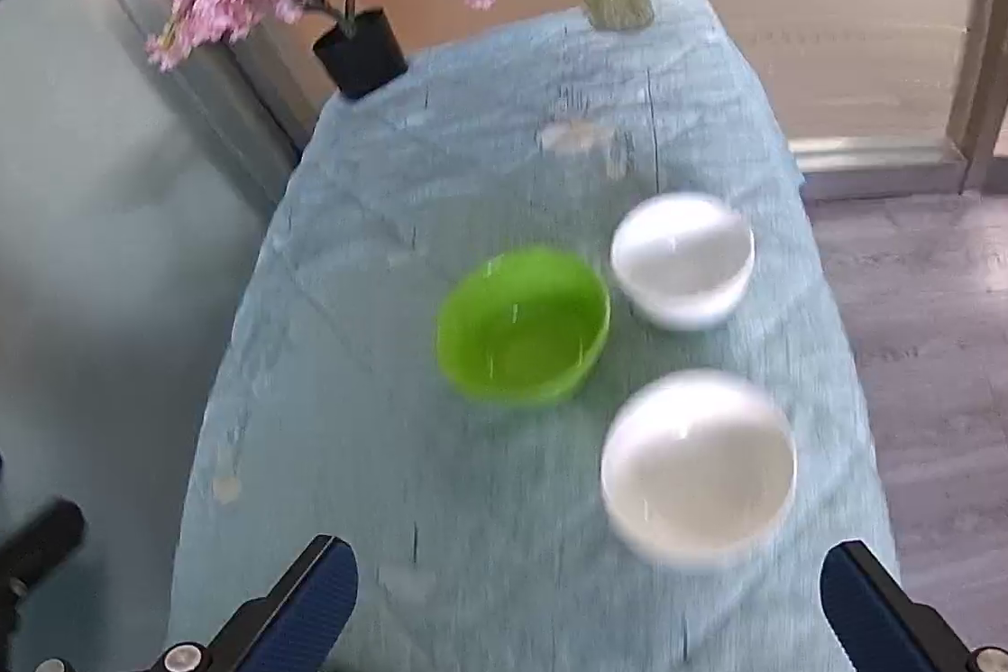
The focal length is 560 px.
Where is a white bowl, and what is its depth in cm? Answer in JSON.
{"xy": [700, 455], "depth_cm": 35.4}
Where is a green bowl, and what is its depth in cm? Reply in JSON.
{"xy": [525, 325], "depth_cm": 42.7}
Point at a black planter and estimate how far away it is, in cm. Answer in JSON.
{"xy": [364, 59], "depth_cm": 68.2}
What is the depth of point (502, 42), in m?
0.704
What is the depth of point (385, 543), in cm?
37.3
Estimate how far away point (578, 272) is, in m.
0.399
